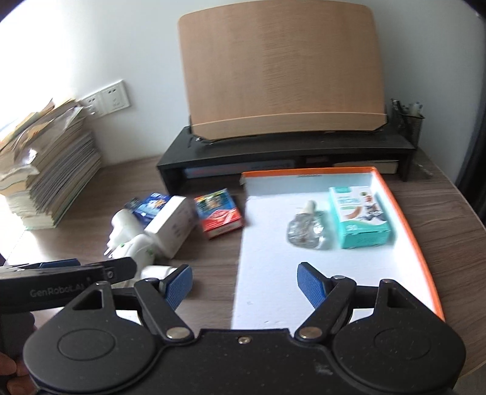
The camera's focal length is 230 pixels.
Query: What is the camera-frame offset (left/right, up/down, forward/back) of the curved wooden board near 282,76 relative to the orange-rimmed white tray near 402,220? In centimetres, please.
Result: left by 13.8 cm, up by 25.7 cm, forward by 10.8 cm
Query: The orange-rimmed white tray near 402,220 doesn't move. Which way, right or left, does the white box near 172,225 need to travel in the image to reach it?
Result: right
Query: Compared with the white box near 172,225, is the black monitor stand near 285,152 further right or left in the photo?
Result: right
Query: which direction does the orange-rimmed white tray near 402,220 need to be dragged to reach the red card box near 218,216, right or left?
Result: left
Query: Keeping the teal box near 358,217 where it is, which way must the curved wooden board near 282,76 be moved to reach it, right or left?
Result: right
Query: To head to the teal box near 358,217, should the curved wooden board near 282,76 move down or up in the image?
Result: down
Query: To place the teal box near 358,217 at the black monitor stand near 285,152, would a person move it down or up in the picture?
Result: up
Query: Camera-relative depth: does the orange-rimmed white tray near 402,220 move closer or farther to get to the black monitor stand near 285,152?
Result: farther
